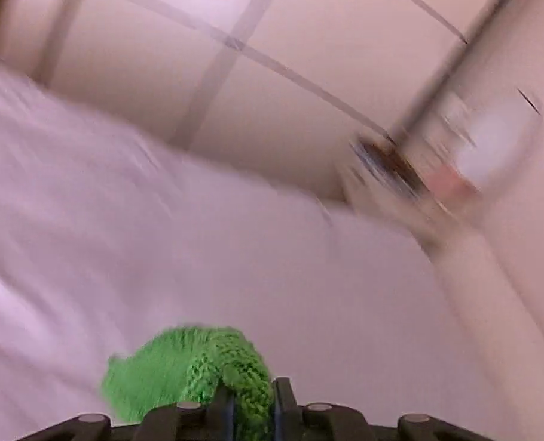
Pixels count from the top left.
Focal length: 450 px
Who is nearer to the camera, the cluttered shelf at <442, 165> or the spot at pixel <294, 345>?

the spot at pixel <294, 345>

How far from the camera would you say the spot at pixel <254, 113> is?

approx. 2.055 m

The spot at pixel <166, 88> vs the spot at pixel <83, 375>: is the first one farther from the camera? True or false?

true

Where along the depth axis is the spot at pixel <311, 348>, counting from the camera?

approx. 0.703 m

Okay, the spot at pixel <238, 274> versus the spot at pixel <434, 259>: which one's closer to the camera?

the spot at pixel <238, 274>

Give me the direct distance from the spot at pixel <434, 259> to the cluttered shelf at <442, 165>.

approx. 0.416 m

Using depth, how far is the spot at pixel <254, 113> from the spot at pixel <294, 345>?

approx. 1.541 m

